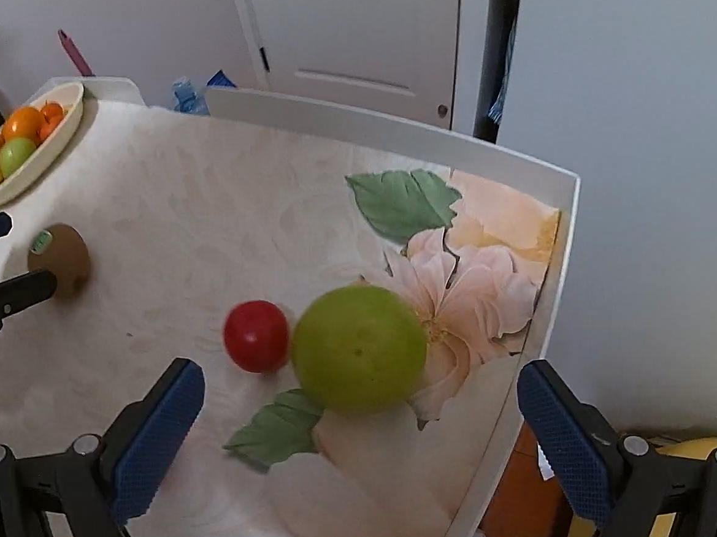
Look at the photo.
[request] The green apple at pixel column 359, row 349 — how wide is it in reality? Reply in plain English.
[reply] Something like 50 millimeters.
[request] depth from camera for the red fruit at pixel column 257, row 336
Reply in plain English.
[reply] It's 154 millimeters away.
[request] How far is the green apple at pixel column 359, row 349 from where the picture was taken? Reply in plain English.
[reply] The green apple at pixel column 359, row 349 sits about 122 millimeters away.
